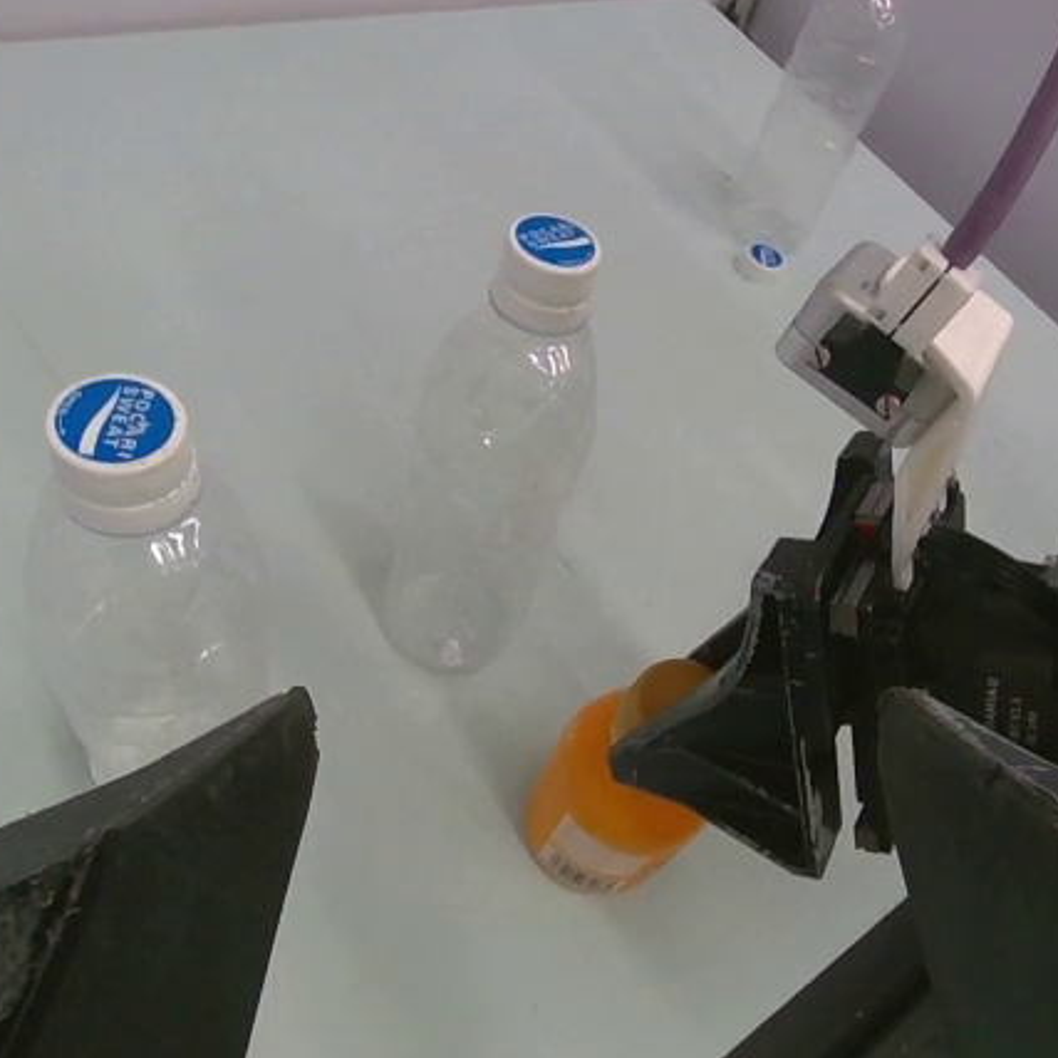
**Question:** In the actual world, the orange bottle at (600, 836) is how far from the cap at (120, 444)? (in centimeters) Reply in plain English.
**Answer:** 21.2 centimeters or so.

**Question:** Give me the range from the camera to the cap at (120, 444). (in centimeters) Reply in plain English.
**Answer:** That's 21.0 centimeters.

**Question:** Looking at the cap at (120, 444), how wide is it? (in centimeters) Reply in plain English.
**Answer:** About 2.9 centimeters across.

